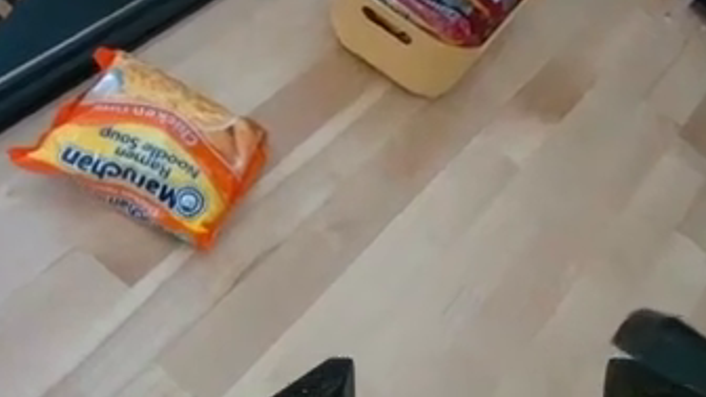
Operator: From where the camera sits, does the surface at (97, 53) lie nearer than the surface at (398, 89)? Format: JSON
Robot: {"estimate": true}
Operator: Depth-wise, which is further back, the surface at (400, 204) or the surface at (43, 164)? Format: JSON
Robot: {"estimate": "surface at (400, 204)"}
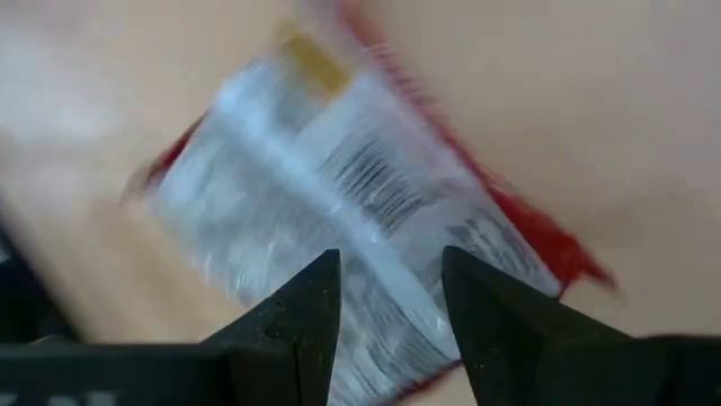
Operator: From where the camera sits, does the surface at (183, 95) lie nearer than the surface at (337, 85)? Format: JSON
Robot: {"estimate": false}
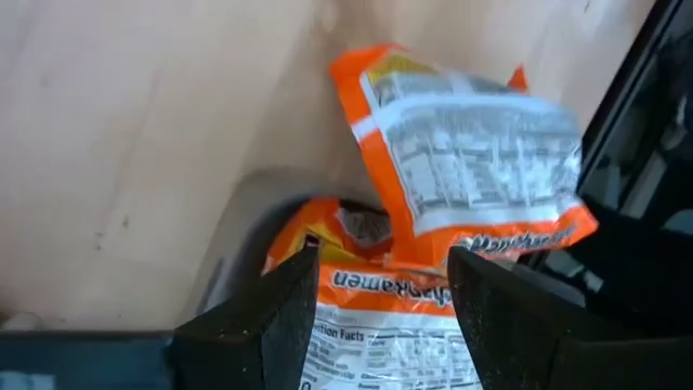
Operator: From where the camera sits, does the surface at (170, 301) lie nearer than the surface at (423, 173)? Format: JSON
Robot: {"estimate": false}
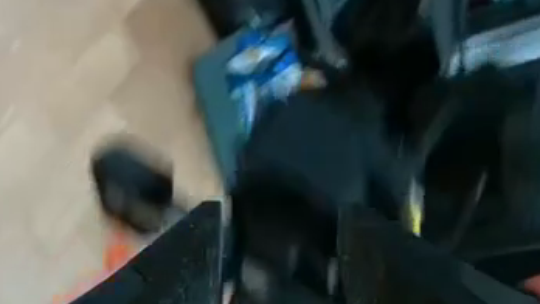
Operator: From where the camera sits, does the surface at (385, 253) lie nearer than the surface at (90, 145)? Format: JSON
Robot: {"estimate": true}
